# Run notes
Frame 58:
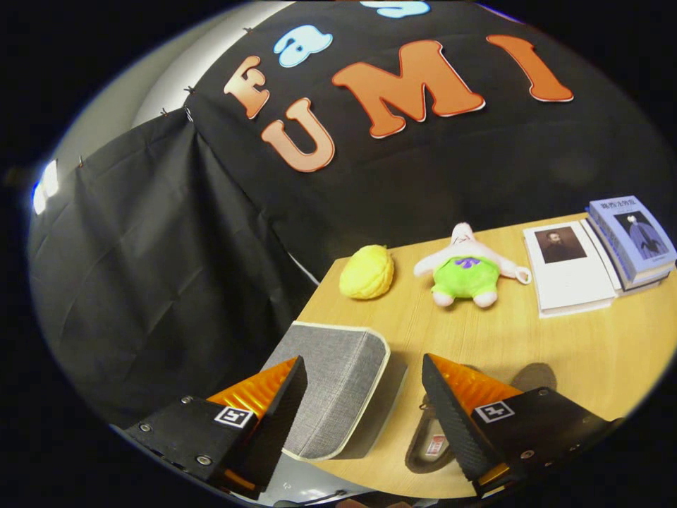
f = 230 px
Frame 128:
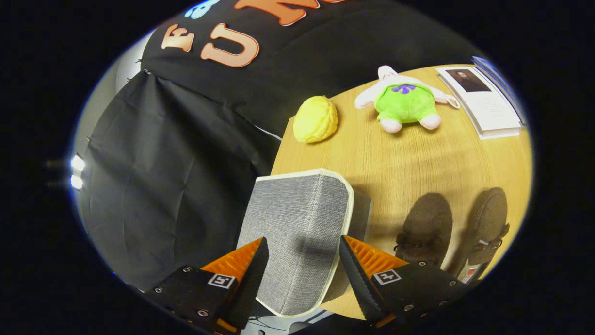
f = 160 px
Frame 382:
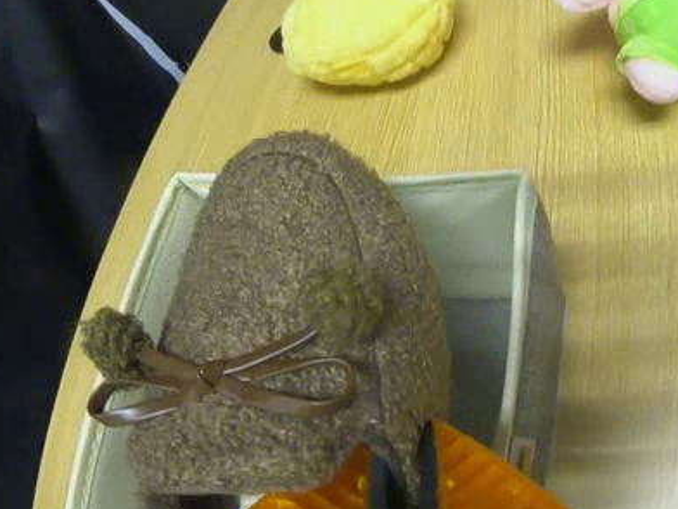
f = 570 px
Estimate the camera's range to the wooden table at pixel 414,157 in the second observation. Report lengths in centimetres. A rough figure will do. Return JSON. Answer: {"estimate_cm": 26}
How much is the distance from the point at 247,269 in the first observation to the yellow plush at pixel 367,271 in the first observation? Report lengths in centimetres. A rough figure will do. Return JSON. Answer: {"estimate_cm": 69}
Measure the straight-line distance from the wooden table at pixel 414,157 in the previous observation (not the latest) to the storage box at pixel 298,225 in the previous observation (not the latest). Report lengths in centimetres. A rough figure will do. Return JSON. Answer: {"estimate_cm": 28}
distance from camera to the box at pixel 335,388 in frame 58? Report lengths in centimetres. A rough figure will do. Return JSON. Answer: {"estimate_cm": 26}
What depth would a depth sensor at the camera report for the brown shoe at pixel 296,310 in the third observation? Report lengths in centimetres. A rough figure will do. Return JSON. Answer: {"estimate_cm": 14}
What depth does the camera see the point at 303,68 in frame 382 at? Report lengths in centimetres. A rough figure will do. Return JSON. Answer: {"estimate_cm": 47}
